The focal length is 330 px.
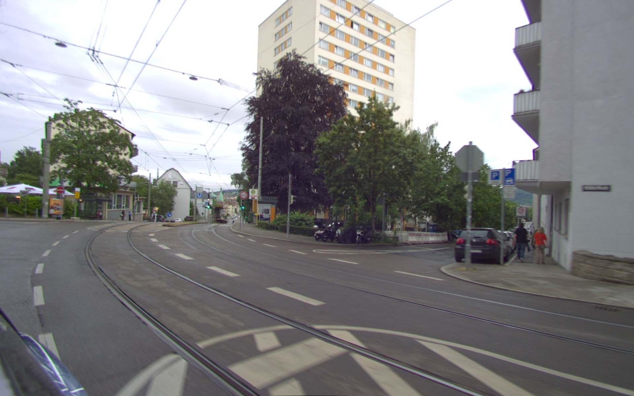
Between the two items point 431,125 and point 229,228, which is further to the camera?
point 431,125

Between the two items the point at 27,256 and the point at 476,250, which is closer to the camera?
the point at 27,256

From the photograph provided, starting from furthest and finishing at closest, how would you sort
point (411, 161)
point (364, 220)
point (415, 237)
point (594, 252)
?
point (415, 237) > point (364, 220) > point (411, 161) > point (594, 252)

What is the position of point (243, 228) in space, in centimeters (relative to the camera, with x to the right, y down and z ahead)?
(-520, 234, 2492)

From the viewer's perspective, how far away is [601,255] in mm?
8412

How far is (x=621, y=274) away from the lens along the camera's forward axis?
7.89 metres

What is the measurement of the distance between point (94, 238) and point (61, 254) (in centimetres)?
556

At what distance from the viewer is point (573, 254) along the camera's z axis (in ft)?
32.4

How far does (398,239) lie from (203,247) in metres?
14.6

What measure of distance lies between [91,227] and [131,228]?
2068 mm

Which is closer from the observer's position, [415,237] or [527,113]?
[527,113]

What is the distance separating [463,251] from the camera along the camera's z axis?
1370 centimetres

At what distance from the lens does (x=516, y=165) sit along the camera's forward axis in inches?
484

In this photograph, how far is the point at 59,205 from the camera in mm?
30311

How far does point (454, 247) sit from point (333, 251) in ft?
16.9

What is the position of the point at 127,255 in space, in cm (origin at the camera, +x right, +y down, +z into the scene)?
(-551, 171, 983)

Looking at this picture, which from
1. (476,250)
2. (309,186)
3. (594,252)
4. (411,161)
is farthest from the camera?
(309,186)

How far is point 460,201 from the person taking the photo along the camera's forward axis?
3784 centimetres

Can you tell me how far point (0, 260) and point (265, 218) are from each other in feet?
69.3

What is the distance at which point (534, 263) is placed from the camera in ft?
42.2

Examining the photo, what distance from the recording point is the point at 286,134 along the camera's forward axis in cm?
3542

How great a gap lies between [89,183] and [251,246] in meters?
36.0

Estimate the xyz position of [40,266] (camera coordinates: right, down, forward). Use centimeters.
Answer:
(-632, 157, 767)
